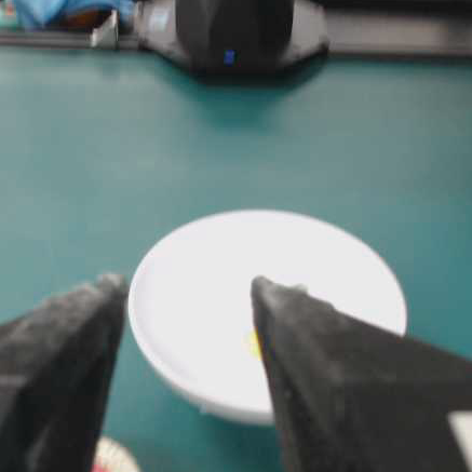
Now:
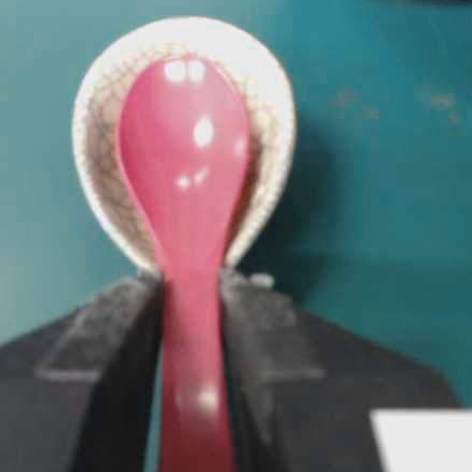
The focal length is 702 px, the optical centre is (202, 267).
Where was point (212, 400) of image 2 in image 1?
out of view
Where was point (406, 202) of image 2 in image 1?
out of view
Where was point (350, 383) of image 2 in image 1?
on the gripper
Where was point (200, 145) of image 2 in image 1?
out of view
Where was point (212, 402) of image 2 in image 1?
out of view
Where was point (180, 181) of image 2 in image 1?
out of view
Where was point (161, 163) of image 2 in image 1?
out of view
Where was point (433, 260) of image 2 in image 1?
out of view
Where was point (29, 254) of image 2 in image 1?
out of view
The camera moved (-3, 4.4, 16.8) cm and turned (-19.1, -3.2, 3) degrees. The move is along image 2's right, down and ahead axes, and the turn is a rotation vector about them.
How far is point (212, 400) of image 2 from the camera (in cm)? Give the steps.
Match in image 1: out of view, so can't triangulate
Depth ≈ 15.2 cm
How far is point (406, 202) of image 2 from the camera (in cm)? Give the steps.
Match in image 1: out of view, so can't triangulate
Depth ≈ 21.1 cm
